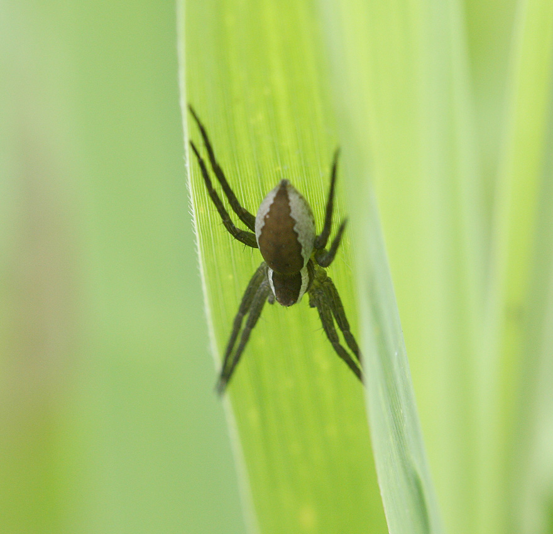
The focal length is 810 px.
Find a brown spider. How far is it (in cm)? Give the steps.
Location: (281, 261)
Opposite edges: (191, 107), (359, 379)
Span in the image = √((359 − 191)² + (379 − 107)²) = 320 px
True span ≈ 2.8 cm
Distance from the camera = focal length × true span / span in the image = 810 × 2.8 / 320 = 7.1 cm
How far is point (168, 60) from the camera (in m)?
0.07
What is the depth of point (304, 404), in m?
0.06
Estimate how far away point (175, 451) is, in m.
0.07
